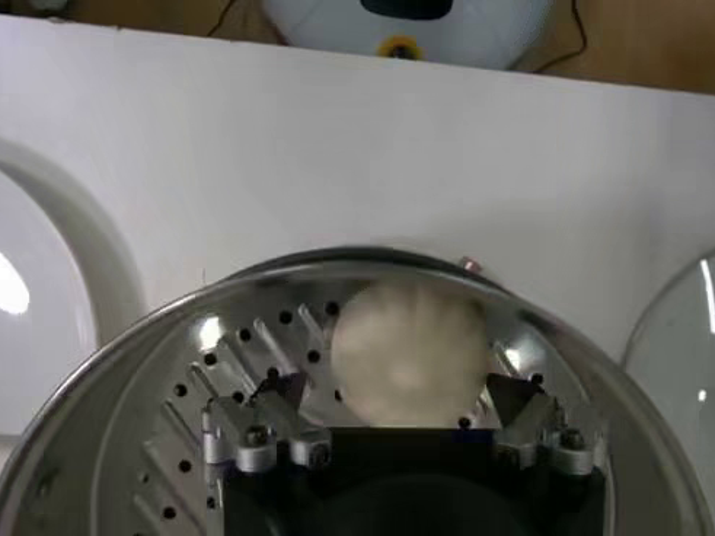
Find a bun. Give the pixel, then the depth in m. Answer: (411, 353), 0.212 m
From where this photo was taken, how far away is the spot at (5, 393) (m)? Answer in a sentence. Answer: The estimated depth of the spot at (5, 393) from the camera is 0.401 m.
